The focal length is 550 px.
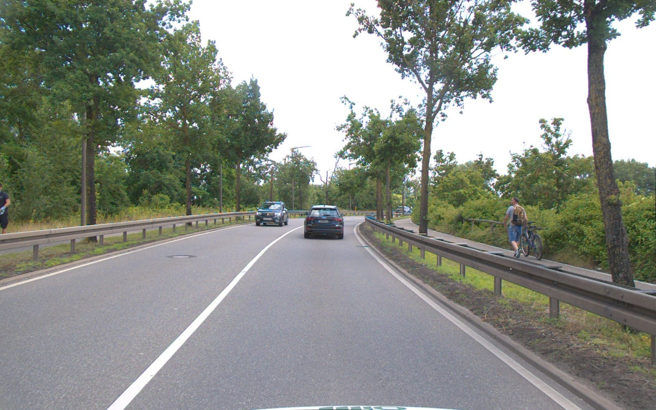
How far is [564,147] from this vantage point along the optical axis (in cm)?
2320

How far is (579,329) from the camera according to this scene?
20.7 ft

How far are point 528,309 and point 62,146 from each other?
1125 inches

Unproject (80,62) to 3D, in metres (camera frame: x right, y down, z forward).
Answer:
(-7.49, -3.92, 16.32)

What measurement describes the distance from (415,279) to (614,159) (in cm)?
547

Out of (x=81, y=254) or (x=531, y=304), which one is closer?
(x=531, y=304)

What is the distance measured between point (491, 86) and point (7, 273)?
47.9ft

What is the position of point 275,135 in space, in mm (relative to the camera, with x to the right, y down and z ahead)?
(-4396, -4765, 41681)

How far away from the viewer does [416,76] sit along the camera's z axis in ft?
58.6

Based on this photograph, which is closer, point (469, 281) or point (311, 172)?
point (469, 281)

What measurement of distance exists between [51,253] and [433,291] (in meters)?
11.2

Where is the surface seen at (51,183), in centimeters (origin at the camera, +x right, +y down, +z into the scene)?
(-1518, -94, 2974)

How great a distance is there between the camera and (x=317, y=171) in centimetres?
6767

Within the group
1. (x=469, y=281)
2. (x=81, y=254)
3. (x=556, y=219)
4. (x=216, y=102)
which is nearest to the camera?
(x=469, y=281)

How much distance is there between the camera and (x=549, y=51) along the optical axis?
269 inches

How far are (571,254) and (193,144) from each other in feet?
70.0

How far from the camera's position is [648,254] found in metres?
11.0

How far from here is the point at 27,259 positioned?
1368 centimetres

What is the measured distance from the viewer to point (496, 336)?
6.49 meters

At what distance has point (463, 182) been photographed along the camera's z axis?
44.2m

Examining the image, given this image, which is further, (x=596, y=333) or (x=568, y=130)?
(x=568, y=130)

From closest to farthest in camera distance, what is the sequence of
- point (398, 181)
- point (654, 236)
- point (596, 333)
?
1. point (596, 333)
2. point (654, 236)
3. point (398, 181)

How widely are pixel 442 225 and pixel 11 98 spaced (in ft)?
91.2
